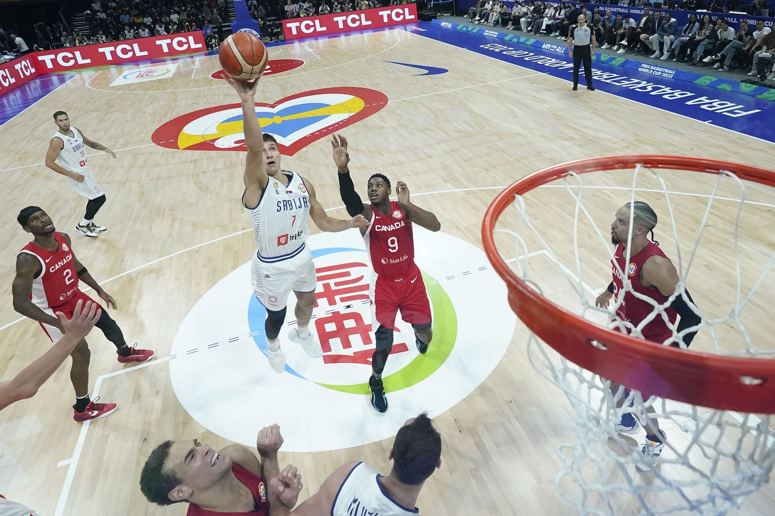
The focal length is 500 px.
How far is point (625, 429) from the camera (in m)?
3.549
